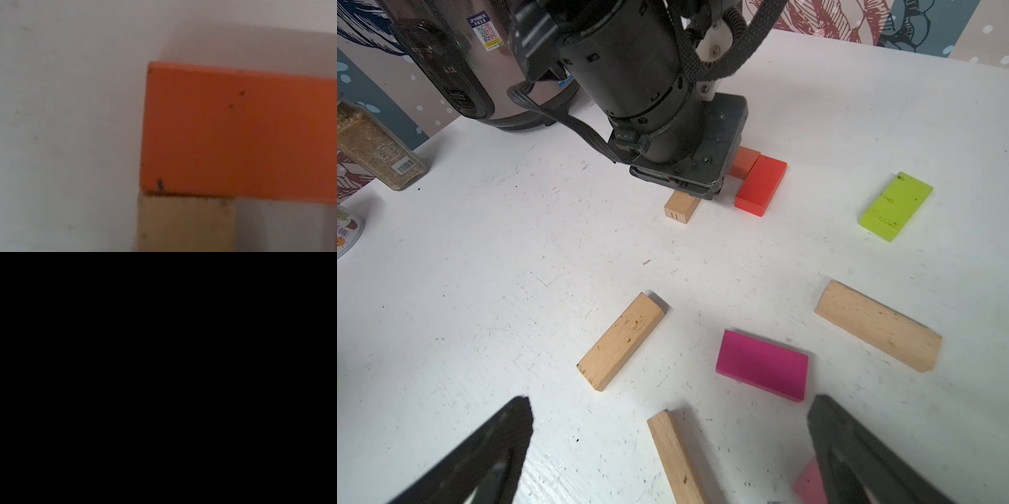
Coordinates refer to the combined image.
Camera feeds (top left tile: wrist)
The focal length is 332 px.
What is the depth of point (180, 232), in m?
0.08
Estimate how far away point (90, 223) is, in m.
0.09
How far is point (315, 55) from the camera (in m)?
0.09
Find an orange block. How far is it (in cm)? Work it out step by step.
Location: (262, 134)
Edges: (257, 198), (269, 73)
Apparent size = √((269 - 257)² + (198 - 73)²) = 126 px
True size ≈ 2.8 cm
Depth = focal length × true size / apparent size = 332 × 2.8 / 126 = 7.4 cm
